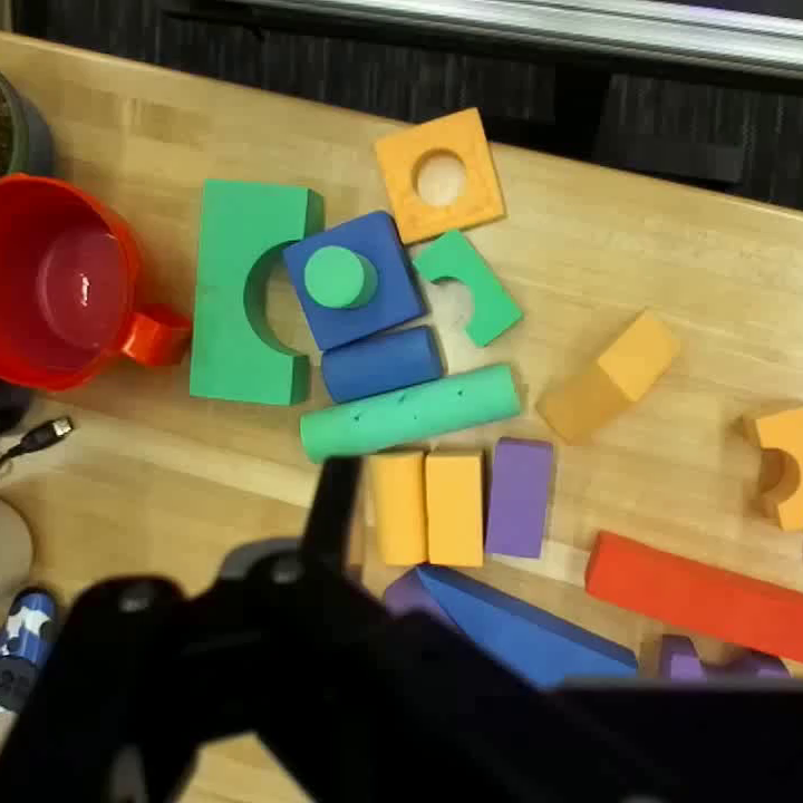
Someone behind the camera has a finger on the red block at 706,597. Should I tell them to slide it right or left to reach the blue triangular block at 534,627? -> left
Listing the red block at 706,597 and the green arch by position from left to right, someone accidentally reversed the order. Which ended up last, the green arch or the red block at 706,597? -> the green arch
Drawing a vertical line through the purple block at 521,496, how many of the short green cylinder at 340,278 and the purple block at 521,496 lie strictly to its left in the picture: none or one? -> one
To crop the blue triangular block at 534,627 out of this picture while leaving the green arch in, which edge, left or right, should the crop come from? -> right
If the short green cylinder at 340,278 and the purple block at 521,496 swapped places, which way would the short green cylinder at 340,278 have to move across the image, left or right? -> right
